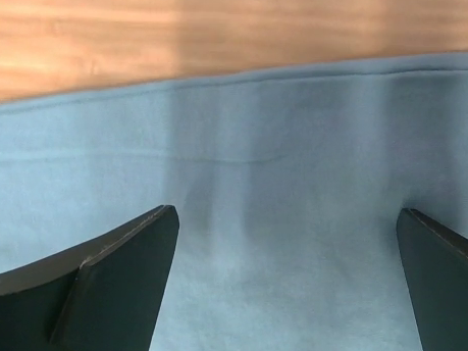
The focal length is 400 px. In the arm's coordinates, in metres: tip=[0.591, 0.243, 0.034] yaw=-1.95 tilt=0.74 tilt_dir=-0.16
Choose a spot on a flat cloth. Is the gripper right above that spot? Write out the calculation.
Flat cloth: pixel (291, 260)
Going straight down, the gripper lands at: (289, 209)
Offset right in the picture ~ 0.001 m
Offset up in the picture ~ -0.021 m
Picture right, in the arm's axes = (cos(yaw), sin(yaw)) = (cos(-1.95), sin(-1.95)) = (-0.370, -0.929)
Picture up, in the arm's axes = (-sin(yaw), cos(yaw)) = (0.929, -0.370)
Move = offset right * picture right + offset up * picture up = 0.001 * (-0.370, -0.929) + (-0.021) * (0.929, -0.370) = (-0.020, 0.007) m
New position = tip + move = (0.591, 0.243) + (-0.020, 0.007) = (0.571, 0.250) m
Distance to move = sqrt((-0.020)**2 + 0.007**2) = 0.021 m
Lined up (within 0.02 m)? 0.021 >= 0.02, so no
